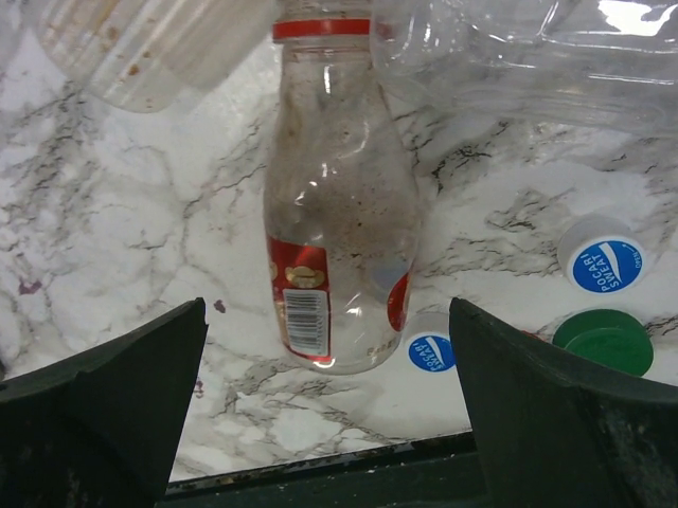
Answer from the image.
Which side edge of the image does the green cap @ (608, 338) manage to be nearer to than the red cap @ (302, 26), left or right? right
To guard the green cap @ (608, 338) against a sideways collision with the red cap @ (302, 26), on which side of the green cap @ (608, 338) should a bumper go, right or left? left
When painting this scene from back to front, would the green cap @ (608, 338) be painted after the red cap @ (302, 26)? no
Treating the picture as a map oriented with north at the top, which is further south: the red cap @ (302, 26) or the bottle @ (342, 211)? the bottle
